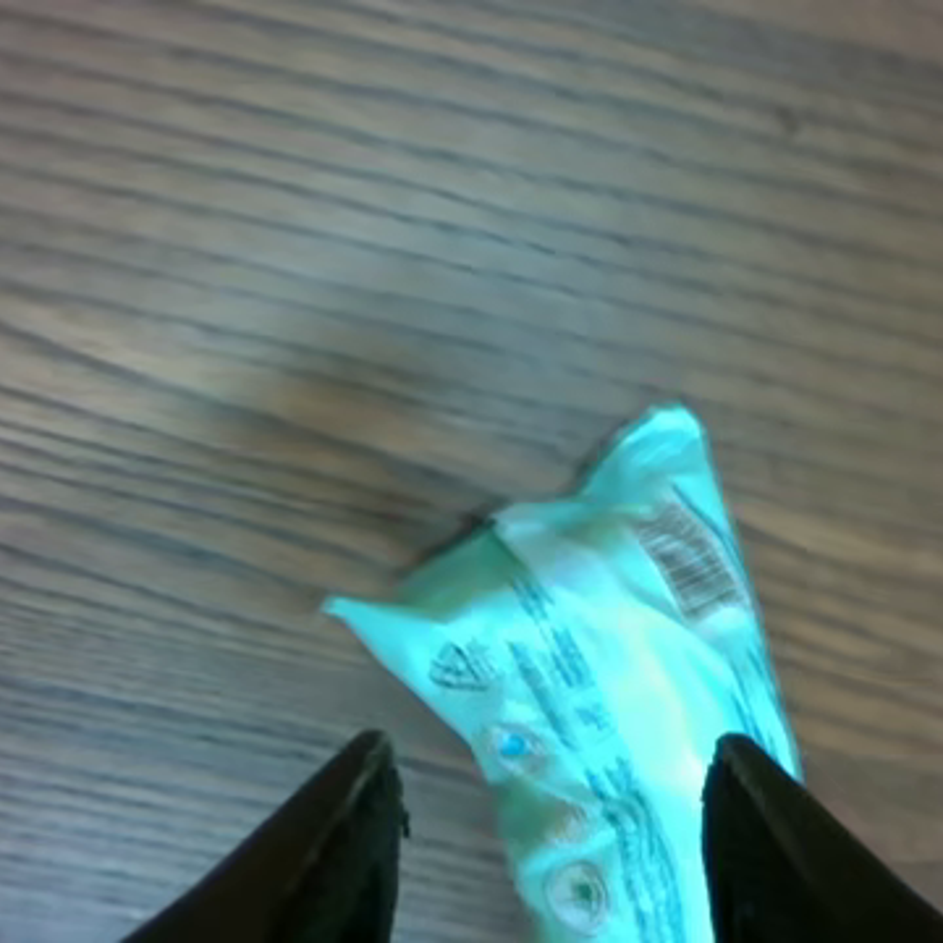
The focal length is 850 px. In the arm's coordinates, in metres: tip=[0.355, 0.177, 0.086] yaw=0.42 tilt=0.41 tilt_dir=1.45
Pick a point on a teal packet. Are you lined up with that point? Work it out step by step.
Teal packet: pixel (569, 637)
Going straight down, the gripper lands at: (478, 644)
Gap right in the image ≈ 0.016 m
Gap up in the image ≈ 0.002 m
Image right, in the arm's axes = (cos(yaw), sin(yaw)) = (cos(0.42), sin(0.42)) = (0.913, 0.408)
Image up, in the arm's axes = (-sin(yaw), cos(yaw)) = (-0.408, 0.913)
Move = gap right × image right + gap up × image up = 0.016 × (0.913, 0.408) + 0.002 × (-0.408, 0.913) = (0.014, 0.008) m
Target = tip + move = (0.355, 0.177) + (0.014, 0.008) = (0.369, 0.185) m
Distance to move = √(0.014² + 0.008²) = 0.016 m
Lined up (within 0.02 m)? 0.016 < 0.02, so yes
